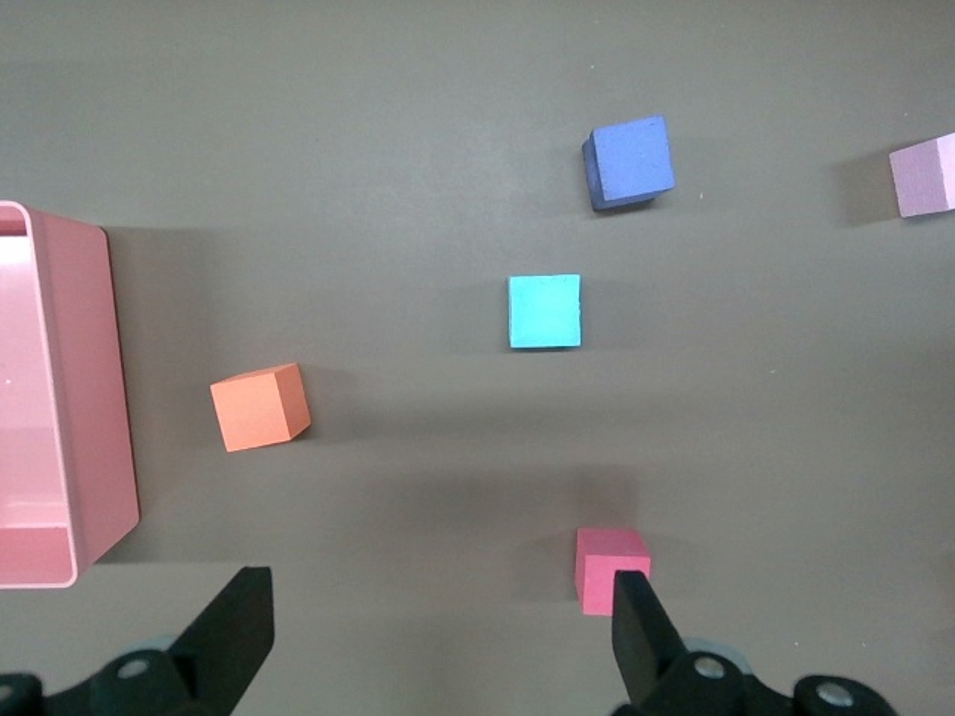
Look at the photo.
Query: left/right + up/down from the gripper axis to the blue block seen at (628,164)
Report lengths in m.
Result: right: 0.129 meters, up: 0.197 meters
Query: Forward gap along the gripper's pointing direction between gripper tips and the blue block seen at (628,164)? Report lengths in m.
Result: approximately 0.324 meters
